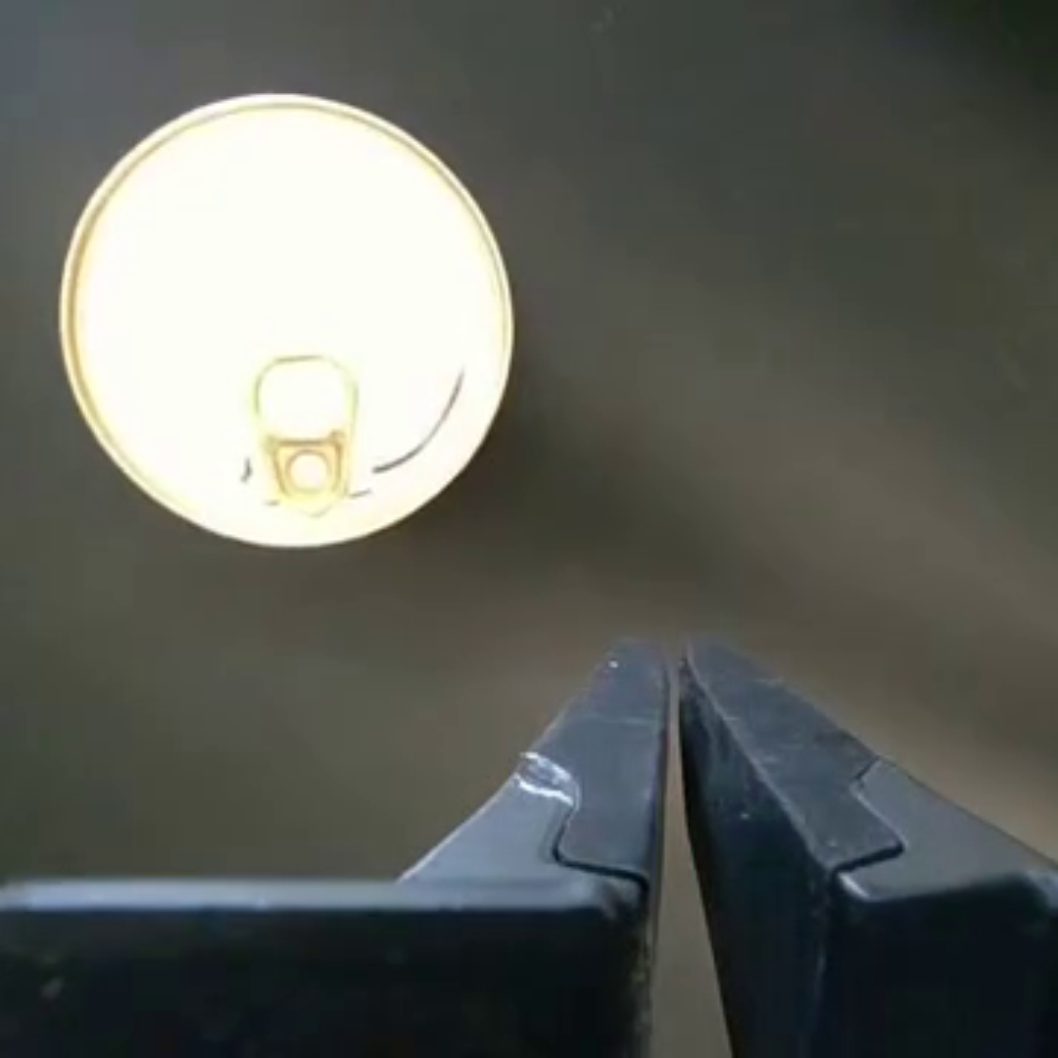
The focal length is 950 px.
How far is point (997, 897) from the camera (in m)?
0.043
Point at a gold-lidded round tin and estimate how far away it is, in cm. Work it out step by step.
Pixel: (286, 292)
Edges: (286, 95), (286, 545)
Size in pixels = 545 - 95 = 450 px
Physical size ≈ 9.0 cm
Distance from the camera = focal length * physical size / size in pixels = 950 * 9.0 / 450 = 19.0 cm
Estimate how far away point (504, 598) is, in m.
0.245
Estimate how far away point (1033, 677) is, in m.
0.262
